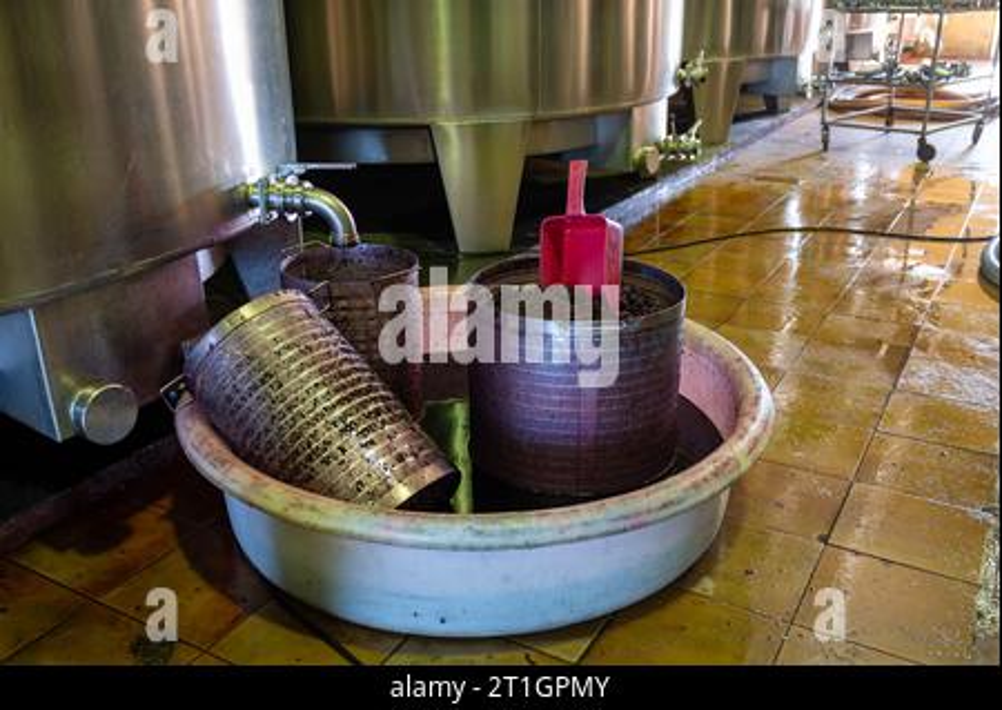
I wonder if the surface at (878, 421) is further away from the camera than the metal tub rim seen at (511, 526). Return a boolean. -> True
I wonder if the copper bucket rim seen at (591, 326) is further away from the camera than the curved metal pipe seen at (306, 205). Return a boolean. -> False
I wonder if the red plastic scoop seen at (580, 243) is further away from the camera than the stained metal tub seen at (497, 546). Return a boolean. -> True
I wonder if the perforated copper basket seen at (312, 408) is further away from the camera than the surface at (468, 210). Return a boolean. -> False
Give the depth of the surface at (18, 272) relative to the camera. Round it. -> 9 feet
